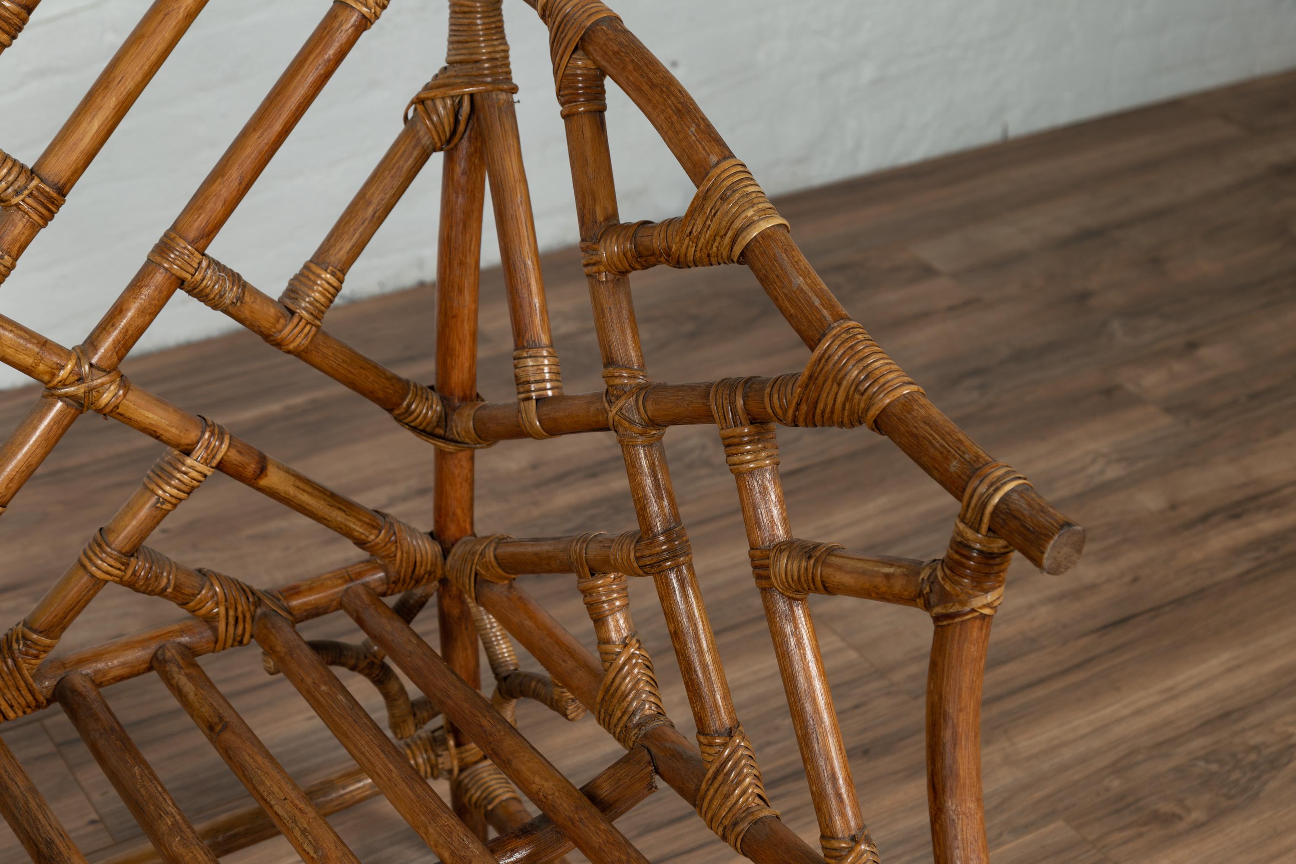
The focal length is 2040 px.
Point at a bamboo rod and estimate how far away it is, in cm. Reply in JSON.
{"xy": [458, 388], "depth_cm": 125.2}
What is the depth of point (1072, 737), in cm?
161.8
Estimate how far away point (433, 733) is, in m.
1.323
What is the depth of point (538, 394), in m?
1.172
